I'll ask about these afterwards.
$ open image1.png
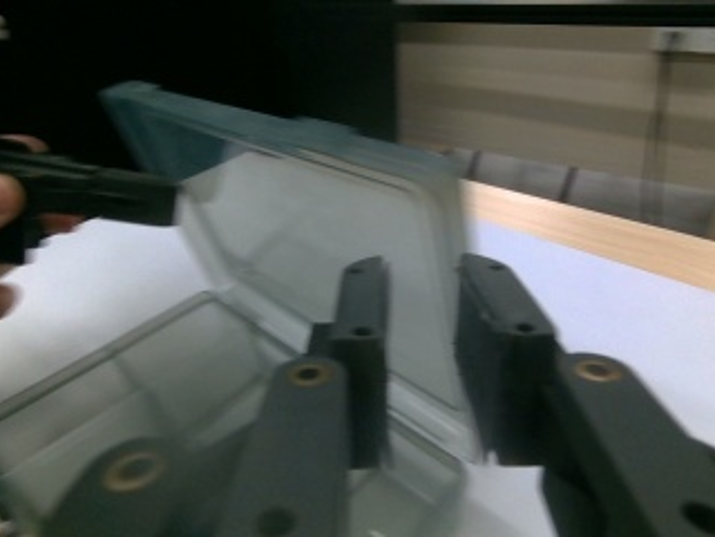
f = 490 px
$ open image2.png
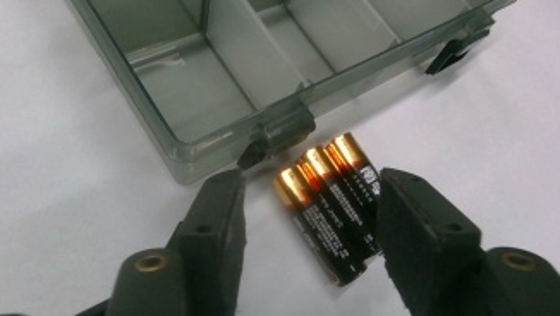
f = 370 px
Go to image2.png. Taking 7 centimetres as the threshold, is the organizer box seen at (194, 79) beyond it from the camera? yes
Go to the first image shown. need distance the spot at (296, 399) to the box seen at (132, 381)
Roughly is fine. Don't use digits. twenty-two centimetres
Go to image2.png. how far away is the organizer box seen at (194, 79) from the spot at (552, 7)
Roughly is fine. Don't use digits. twenty-six centimetres
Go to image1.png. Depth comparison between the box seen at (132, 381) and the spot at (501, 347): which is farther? the box seen at (132, 381)
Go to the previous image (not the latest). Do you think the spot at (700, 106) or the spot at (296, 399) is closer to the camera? the spot at (296, 399)
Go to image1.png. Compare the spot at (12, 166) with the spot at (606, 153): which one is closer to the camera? the spot at (12, 166)
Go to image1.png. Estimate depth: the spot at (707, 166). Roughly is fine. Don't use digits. one hundred twenty-four centimetres
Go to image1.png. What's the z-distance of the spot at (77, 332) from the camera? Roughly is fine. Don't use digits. thirty-six centimetres
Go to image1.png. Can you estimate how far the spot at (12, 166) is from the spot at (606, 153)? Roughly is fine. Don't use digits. one hundred forty-nine centimetres
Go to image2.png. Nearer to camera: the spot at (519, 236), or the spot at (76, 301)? the spot at (76, 301)
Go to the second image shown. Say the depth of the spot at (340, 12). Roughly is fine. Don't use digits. seventeen centimetres
